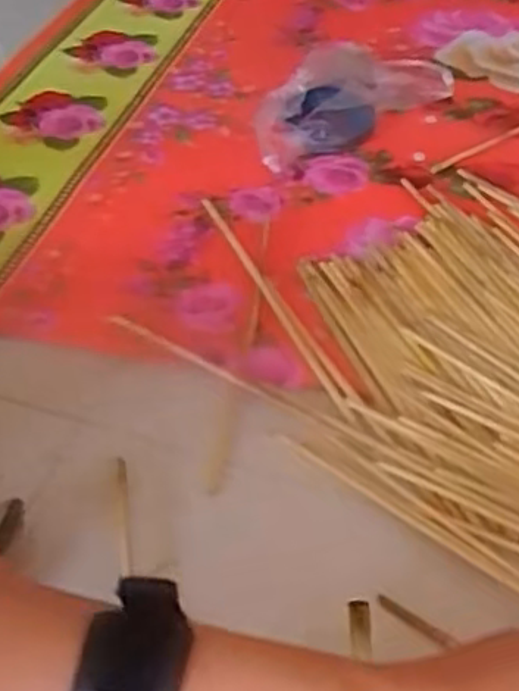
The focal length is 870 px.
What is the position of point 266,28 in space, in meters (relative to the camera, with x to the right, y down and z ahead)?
(0.010, -0.618, 1.647)

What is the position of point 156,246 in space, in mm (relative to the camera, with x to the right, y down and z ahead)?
(-144, -141, 1245)

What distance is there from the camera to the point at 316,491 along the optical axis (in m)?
0.98

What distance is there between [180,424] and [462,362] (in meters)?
0.34

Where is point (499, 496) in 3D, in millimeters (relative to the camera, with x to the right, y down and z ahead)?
(252, 157, 929)

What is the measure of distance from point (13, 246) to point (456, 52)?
900 mm

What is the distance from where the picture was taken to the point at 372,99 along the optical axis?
1.44 m

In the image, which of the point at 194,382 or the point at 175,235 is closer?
the point at 194,382

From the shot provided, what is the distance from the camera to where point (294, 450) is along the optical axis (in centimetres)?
101.4

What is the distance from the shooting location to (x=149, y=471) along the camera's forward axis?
1018mm

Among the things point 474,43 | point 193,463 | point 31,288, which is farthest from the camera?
point 474,43

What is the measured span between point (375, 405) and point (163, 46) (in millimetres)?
955

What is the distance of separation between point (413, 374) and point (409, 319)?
9.8 centimetres

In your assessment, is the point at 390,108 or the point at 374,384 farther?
the point at 390,108

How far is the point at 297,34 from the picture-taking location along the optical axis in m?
1.61

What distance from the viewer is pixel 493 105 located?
1473 millimetres

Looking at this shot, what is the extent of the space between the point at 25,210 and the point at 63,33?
507mm

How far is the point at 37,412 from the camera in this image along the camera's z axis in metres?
1.06

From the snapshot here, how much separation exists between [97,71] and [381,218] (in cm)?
65.2

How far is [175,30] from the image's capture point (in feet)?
5.42

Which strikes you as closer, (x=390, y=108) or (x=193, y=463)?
(x=193, y=463)

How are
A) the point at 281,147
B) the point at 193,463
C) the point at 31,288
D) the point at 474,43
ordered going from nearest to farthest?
the point at 193,463 < the point at 31,288 < the point at 281,147 < the point at 474,43

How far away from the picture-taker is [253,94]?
1.46 metres
